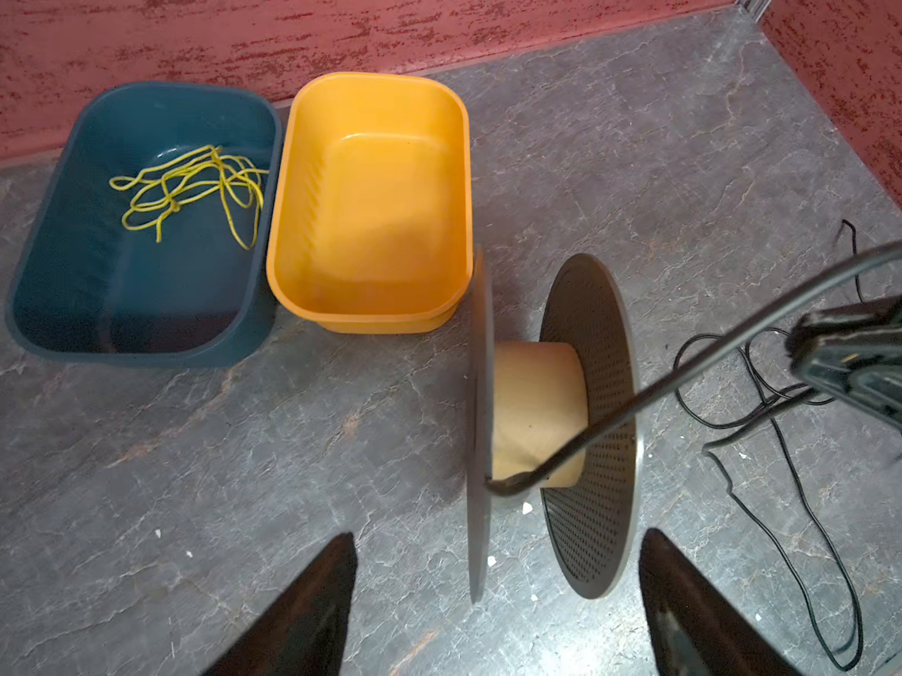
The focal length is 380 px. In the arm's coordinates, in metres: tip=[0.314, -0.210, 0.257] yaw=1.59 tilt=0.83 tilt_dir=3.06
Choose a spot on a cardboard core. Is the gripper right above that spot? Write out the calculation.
Cardboard core: at (541, 397)
Spot straight below the gripper: (460, 509)
Gap right in the picture ≈ 0.039 m
Gap up in the picture ≈ 0.059 m
Picture right, in the arm's axes = (cos(yaw), sin(yaw)) = (cos(1.59), sin(1.59)) = (-0.019, 1.000)
Picture up, in the arm's axes = (-sin(yaw), cos(yaw)) = (-1.000, -0.019)
Move = gap right × picture right + gap up × picture up = 0.039 × (-0.019, 1.000) + 0.059 × (-1.000, -0.019) = (-0.060, 0.038) m
New position = tip + move = (0.314, -0.210) + (-0.060, 0.038) = (0.254, -0.172) m
Distance to move = √((-0.060)² + 0.038²) = 0.071 m
Lined up (within 0.02 m)? 0.071 ≥ 0.02, so no
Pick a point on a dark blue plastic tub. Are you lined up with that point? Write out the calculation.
Dark blue plastic tub: at (120, 299)
Spot straight below the gripper: (460, 509)
Gap right in the picture ≈ -0.307 m
Gap up in the picture ≈ 0.166 m
Picture right, in the arm's axes = (cos(yaw), sin(yaw)) = (cos(1.59), sin(1.59)) = (-0.019, 1.000)
Picture up, in the arm's axes = (-sin(yaw), cos(yaw)) = (-1.000, -0.019)
Move = gap right × picture right + gap up × picture up = -0.307 × (-0.019, 1.000) + 0.166 × (-1.000, -0.019) = (-0.160, -0.310) m
New position = tip + move = (0.314, -0.210) + (-0.160, -0.310) = (0.154, -0.520) m
Distance to move = √((-0.160)² + (-0.310)²) = 0.349 m
Lined up (within 0.02 m)? 0.349 ≥ 0.02, so no
